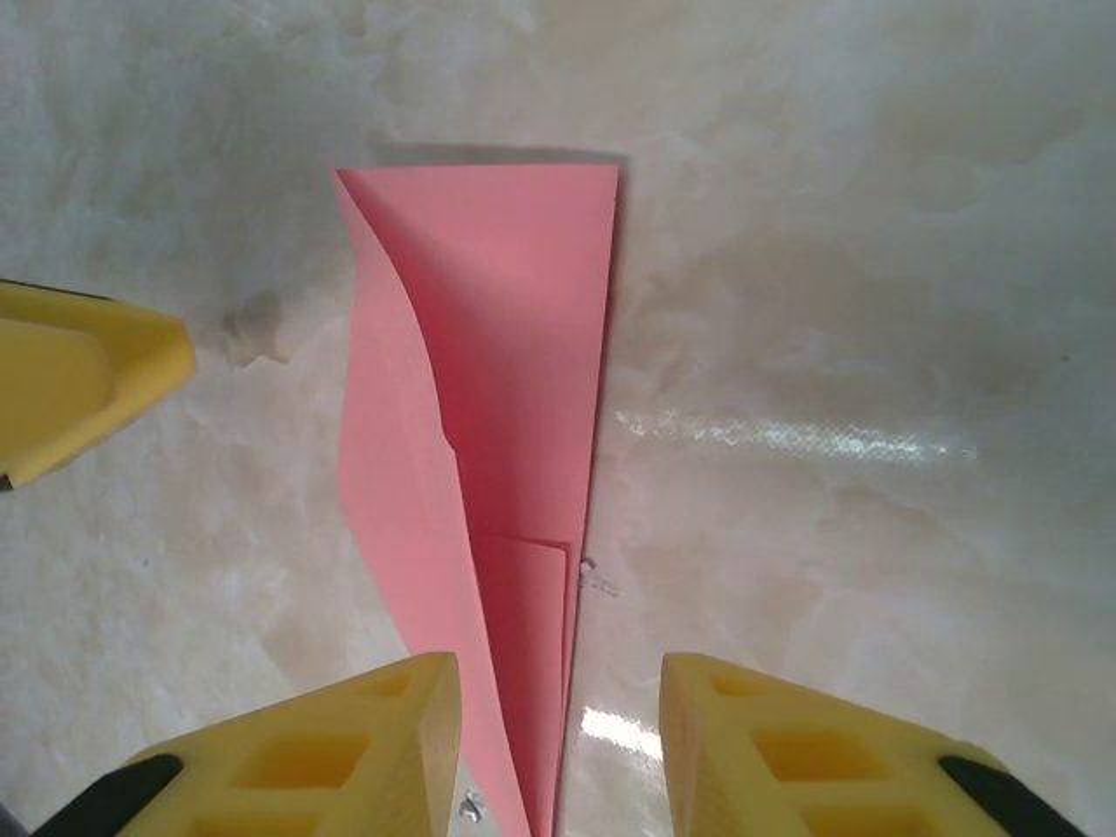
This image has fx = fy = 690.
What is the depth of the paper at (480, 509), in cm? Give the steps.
Physical size ≈ 17.4 cm
Opposite edges: (478, 165), (482, 791)
Size in pixels = √((482 - 478)² + (791 - 165)²) = 626 px
Distance = focal length × physical size / size in pixels = 690 × 17.4 / 626 = 19.2 cm
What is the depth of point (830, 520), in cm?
14.0
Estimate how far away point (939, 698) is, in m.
0.129
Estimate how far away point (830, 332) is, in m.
0.140
